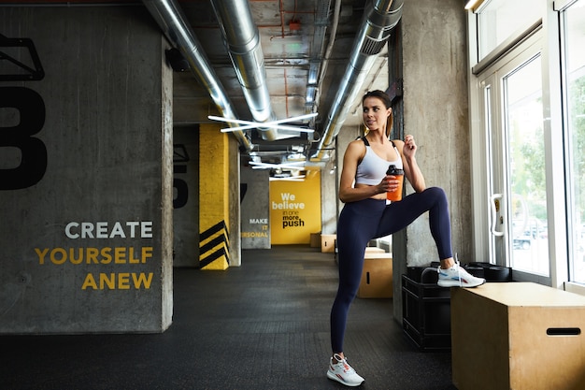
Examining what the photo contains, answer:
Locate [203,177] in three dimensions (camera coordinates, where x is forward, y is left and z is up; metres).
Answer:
(9.85, 1.84, 0.37)

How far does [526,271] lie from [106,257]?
334 cm

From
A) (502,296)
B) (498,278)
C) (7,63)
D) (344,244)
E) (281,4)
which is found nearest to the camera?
(502,296)

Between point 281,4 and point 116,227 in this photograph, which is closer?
point 116,227

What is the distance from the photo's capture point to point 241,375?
2.85 meters

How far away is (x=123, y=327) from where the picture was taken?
4070 mm

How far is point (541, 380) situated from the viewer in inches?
74.1

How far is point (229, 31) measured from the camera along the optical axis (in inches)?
154

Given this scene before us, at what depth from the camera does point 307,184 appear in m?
20.8

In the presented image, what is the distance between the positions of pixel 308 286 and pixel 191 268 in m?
3.89

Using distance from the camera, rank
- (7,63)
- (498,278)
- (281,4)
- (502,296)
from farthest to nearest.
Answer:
(281,4), (7,63), (498,278), (502,296)

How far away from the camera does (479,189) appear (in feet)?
13.0

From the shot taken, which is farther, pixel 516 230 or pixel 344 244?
pixel 516 230

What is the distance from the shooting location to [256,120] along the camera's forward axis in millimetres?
7594

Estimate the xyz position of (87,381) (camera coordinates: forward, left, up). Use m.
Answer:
(2.83, 1.21, -1.10)

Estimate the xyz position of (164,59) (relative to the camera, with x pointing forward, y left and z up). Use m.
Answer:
(4.28, 1.15, 1.21)

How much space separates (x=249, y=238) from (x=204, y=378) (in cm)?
1411

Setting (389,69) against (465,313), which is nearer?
(465,313)

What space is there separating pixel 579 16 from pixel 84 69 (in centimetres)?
377

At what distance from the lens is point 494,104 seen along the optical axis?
150 inches

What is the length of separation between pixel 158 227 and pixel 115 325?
0.90 meters

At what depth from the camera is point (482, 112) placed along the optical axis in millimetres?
3938

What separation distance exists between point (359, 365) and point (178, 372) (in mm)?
1134
